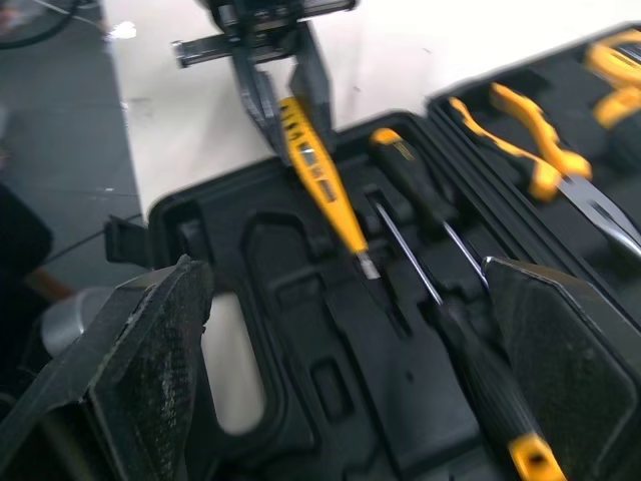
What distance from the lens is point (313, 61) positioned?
0.782 ft

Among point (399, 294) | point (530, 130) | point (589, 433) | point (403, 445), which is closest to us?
point (589, 433)

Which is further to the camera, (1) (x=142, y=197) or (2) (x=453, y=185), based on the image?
(1) (x=142, y=197)

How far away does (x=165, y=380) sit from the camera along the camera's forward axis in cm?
6.8

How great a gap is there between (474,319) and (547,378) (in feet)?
0.419

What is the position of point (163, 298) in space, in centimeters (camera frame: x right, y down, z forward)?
(-2.8, 1.0, 7.0)

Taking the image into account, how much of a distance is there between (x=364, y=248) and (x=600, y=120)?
0.175m

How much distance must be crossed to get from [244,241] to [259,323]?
60 millimetres

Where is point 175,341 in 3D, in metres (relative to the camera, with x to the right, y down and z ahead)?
(-0.027, 0.019, 0.073)

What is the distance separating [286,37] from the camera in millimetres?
243

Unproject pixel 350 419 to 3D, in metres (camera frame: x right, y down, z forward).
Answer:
(0.014, 0.084, 0.184)

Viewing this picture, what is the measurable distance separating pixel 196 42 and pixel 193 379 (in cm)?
21.1

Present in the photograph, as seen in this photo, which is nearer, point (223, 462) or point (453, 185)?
point (223, 462)

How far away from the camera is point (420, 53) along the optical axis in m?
0.353

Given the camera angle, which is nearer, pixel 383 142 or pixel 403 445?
pixel 403 445

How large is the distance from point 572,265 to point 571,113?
119 millimetres

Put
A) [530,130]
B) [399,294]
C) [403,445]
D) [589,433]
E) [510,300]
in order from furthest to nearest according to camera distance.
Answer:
[530,130] > [399,294] > [403,445] > [510,300] > [589,433]

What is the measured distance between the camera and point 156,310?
6.7 centimetres

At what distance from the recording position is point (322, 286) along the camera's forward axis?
0.227 meters

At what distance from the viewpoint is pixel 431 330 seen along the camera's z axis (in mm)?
195

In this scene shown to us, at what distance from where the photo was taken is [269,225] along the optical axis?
25.4 cm

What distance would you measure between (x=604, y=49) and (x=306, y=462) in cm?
32.5

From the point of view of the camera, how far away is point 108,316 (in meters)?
0.064
